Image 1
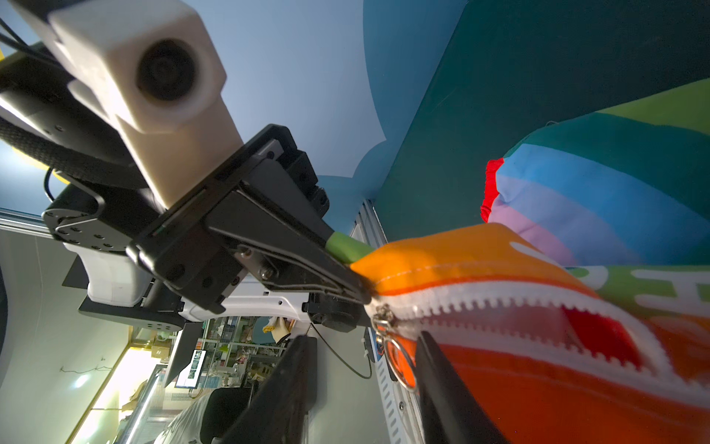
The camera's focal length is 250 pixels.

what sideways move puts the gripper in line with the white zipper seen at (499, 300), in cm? Right: 5.1 centimetres
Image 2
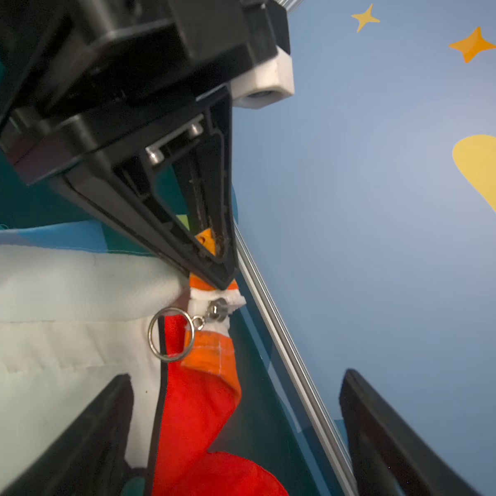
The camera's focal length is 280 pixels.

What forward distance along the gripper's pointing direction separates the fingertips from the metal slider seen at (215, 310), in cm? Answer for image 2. 3.6 centimetres
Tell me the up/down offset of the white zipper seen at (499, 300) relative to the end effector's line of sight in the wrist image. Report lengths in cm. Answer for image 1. Up: 2.1 centimetres
